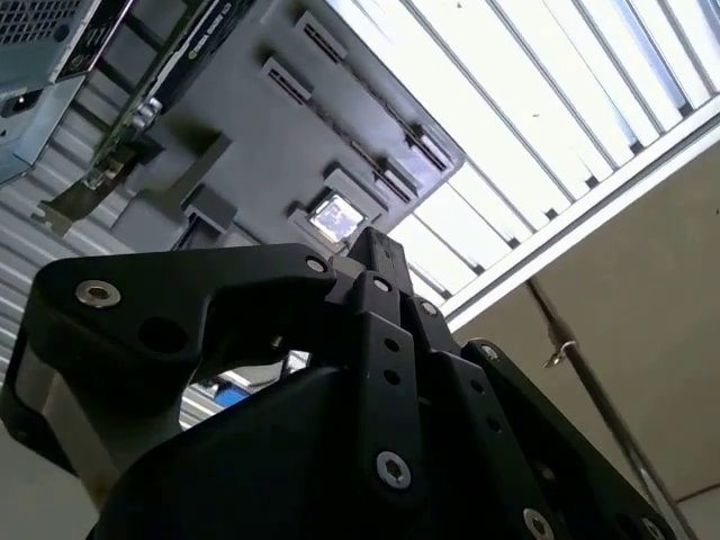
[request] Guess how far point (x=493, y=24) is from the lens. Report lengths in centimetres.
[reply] Around 30.2 cm.
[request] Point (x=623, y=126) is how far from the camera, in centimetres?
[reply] Around 34.2 cm.
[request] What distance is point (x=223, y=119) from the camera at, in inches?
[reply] Around 12.9 in.
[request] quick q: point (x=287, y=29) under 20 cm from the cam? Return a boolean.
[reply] False
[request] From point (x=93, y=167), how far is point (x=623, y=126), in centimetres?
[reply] Around 37.8 cm.
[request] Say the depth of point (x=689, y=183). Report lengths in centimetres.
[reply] Around 102.5 cm.
